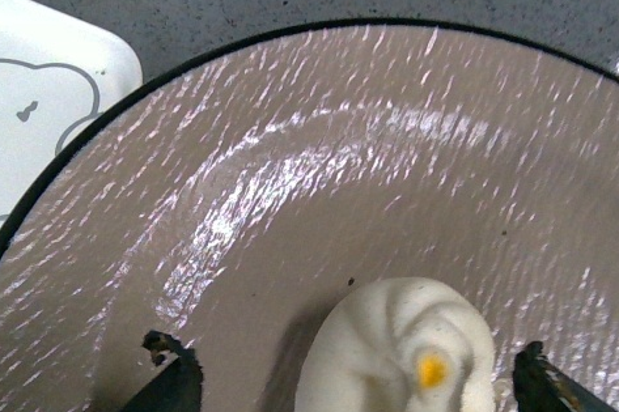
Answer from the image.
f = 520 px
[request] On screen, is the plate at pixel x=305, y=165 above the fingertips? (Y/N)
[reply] Y
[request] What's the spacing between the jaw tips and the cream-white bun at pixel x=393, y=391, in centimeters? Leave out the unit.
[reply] 1.1
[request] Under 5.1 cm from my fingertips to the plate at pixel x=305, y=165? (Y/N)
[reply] N
